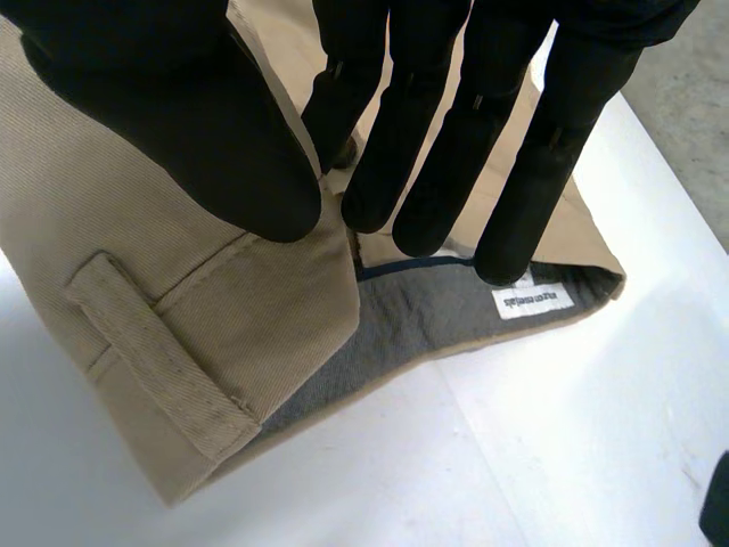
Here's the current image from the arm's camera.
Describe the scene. A black, hand-like gripper with several fingers reaches over a pair of tan trousers lying on a white surface. The waist end is open, showing a grey lining and a small white label. A patch of grey floor is visible at the upper right.
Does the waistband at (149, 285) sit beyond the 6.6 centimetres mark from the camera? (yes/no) yes
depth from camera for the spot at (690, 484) 27.8 centimetres
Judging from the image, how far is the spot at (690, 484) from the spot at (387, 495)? 23.3 centimetres
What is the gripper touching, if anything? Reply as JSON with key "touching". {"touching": "tan fabric garment"}
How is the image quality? Bright, slightly soft and grainy
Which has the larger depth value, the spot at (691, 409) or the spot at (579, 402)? the spot at (691, 409)
